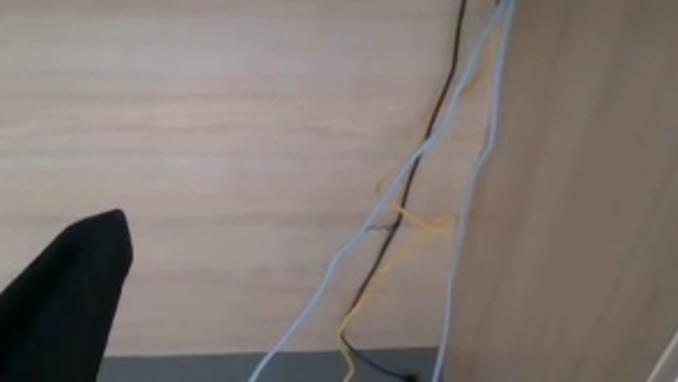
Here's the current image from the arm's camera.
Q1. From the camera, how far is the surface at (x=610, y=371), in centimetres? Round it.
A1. 58

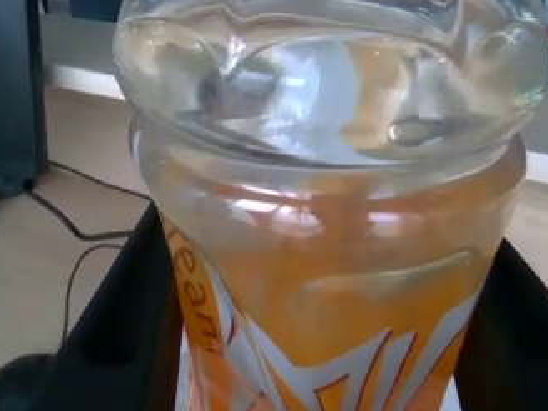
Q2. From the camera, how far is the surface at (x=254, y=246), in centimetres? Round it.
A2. 8

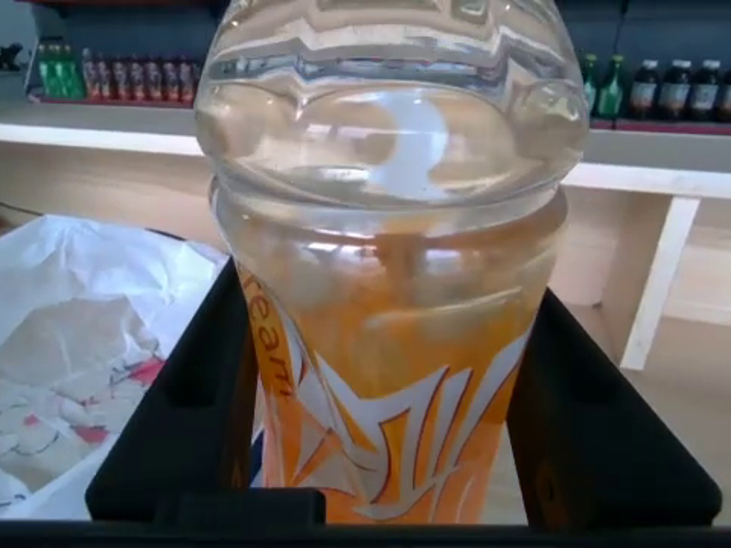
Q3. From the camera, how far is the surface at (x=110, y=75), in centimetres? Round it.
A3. 184

